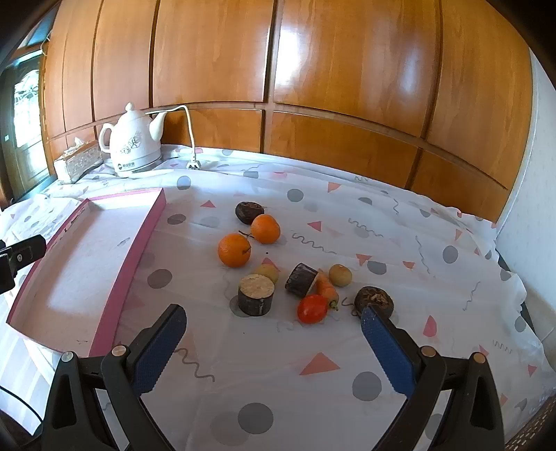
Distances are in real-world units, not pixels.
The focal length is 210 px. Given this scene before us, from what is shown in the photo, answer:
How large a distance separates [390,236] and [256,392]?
315 mm

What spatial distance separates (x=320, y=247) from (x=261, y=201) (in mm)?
141

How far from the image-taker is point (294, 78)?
371mm

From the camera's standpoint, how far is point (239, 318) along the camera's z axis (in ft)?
0.637

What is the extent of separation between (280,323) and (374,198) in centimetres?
30.5

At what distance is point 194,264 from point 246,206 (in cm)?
12.0

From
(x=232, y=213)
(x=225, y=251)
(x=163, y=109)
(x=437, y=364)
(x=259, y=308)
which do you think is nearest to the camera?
(x=437, y=364)

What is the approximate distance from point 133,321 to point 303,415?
0.578 feet

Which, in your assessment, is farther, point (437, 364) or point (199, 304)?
point (199, 304)

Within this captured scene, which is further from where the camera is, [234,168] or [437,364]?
[234,168]

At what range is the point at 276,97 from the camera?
1.347 ft

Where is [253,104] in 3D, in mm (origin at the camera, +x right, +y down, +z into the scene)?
(-46, -332, 438)

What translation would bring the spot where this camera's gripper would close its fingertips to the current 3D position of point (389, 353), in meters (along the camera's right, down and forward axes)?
(0.048, 0.010, -0.058)

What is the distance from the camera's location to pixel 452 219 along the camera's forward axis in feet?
1.215

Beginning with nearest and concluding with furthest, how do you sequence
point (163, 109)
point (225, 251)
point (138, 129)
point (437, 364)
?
point (437, 364) < point (225, 251) < point (138, 129) < point (163, 109)

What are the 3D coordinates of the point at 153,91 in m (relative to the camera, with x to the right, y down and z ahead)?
(-0.353, -0.451, 0.445)

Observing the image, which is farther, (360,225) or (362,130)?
(362,130)

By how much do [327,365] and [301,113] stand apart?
0.487m

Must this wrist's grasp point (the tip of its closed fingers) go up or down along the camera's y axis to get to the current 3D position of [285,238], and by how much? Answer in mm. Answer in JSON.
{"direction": "up", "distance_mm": 41}

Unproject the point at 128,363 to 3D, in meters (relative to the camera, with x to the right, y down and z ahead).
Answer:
(-0.053, 0.044, 0.056)

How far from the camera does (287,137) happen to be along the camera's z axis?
0.466m

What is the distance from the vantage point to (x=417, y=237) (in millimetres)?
299

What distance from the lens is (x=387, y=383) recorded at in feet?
0.473

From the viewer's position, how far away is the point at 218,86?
41.4 cm

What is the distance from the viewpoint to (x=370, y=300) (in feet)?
0.656

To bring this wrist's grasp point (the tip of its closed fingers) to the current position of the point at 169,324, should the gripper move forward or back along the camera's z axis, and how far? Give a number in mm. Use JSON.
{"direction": "back", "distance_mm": 41}

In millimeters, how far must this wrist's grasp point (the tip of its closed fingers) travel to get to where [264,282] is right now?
76
